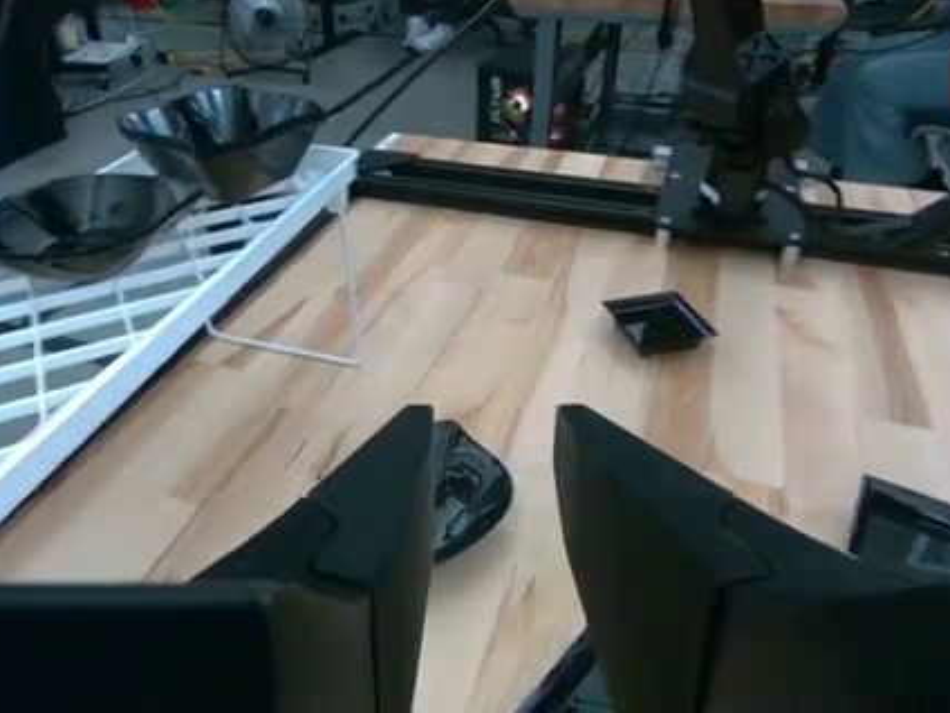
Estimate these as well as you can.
Prompt: From the wrist camera view, how far is the rack at pixel [36, 346] from the fingertips?
Options: 119 centimeters | 25 centimeters | 42 centimeters | 71 centimeters
Response: 25 centimeters

